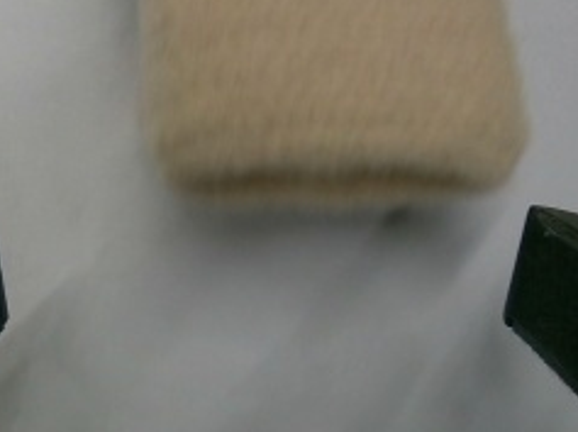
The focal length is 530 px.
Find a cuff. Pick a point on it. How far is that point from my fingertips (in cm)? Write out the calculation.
Where the fingertips would meet: at (269, 246), depth ≈ 11.2 cm
Cuff: at (332, 72), depth ≈ 9.2 cm
Forward = object depth - fingertip depth = 9.2 - 11.2 = -2.0 cm
Right of the fingertips ≈ 0.9 cm
Down from the fingertips ≈ -3.1 cm
Straight-line distance = sqrt(forward^2 + right^2 + down^2) = sqrt((-2.0)^2 + 0.9^2 + (-3.1)^2) = 3.8 cm
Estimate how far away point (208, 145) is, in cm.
9.1
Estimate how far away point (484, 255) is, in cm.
12.3
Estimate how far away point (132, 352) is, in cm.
11.1
